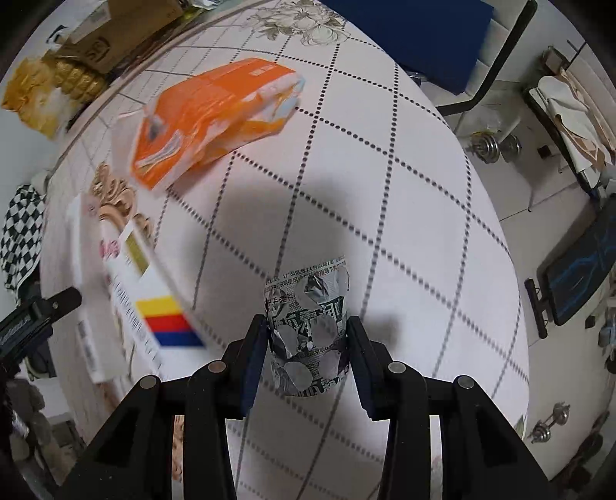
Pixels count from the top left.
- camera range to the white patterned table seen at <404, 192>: 15.6 cm
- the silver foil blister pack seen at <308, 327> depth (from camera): 10.1 cm
